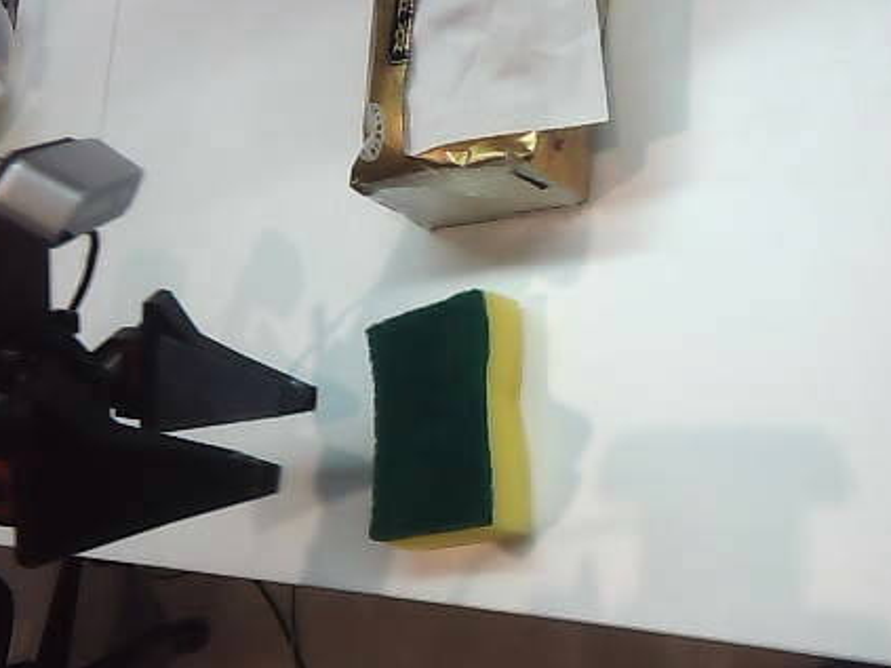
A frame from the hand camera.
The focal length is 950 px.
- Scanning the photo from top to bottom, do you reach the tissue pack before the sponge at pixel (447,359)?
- yes
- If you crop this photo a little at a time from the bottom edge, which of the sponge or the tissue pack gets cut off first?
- the sponge
